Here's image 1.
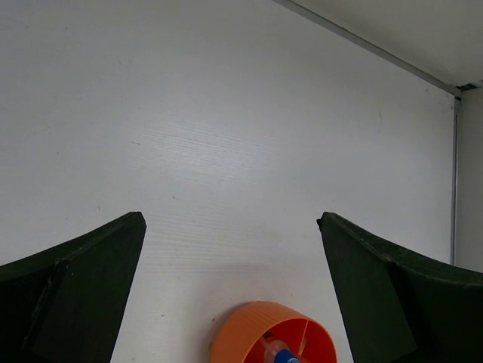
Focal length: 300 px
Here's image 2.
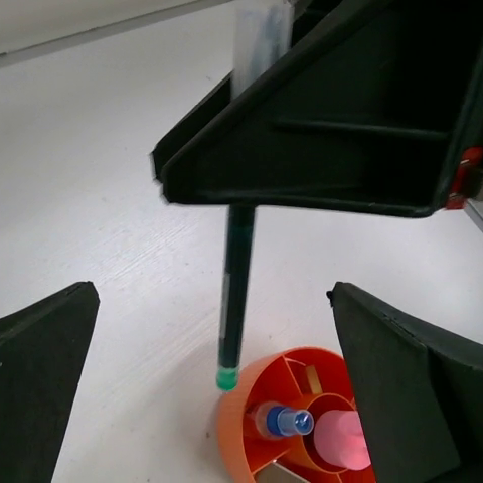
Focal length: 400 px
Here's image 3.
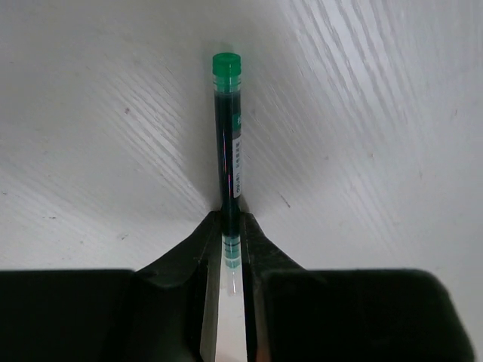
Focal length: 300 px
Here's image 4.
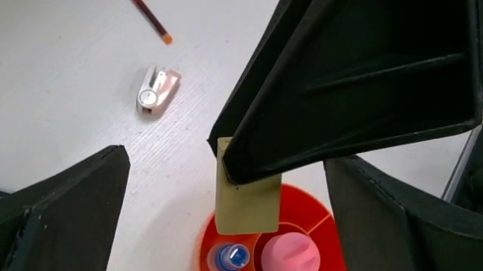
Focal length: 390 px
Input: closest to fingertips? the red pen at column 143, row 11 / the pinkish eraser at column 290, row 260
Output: the pinkish eraser
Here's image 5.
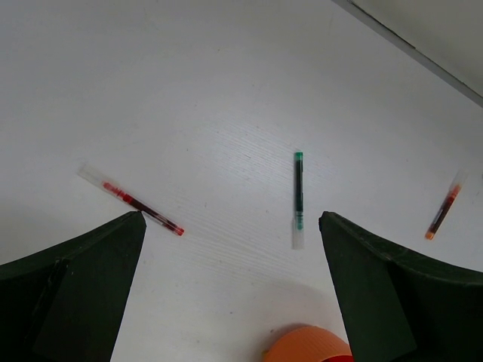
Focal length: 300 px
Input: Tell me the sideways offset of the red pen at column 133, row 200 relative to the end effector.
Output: left: 130 millimetres
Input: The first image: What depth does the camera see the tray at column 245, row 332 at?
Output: 336 millimetres
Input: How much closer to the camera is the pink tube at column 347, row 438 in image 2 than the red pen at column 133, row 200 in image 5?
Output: 70 millimetres
